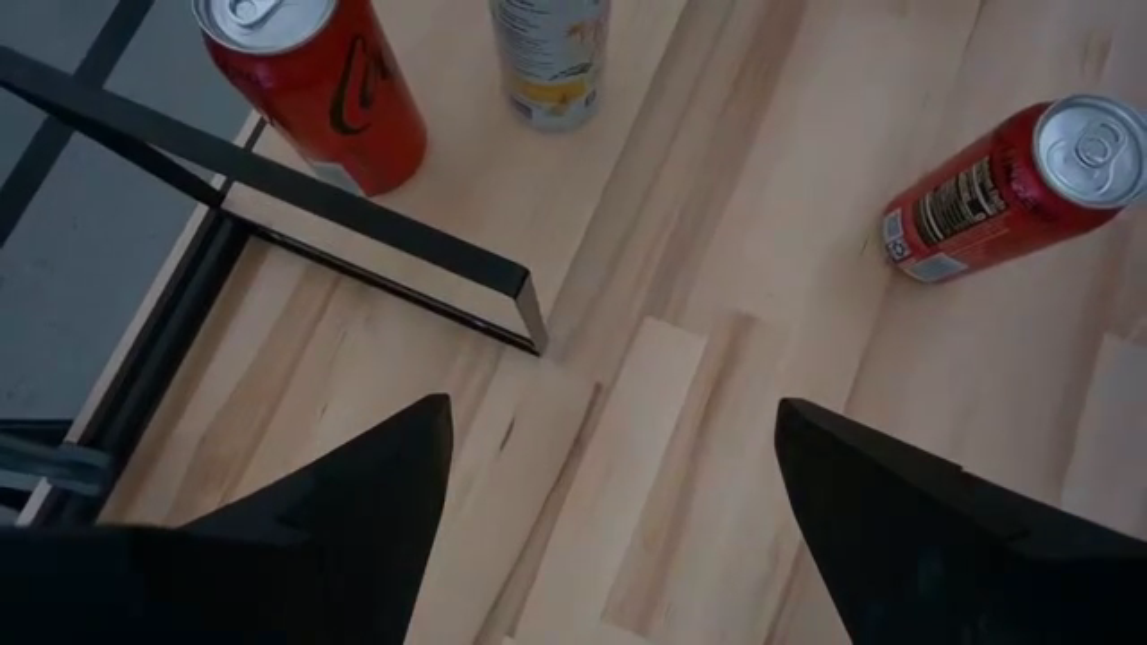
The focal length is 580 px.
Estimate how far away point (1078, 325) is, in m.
0.367
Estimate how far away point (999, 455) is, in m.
0.353
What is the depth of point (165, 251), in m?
1.255
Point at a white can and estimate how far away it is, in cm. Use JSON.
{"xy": [547, 29], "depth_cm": 24.8}
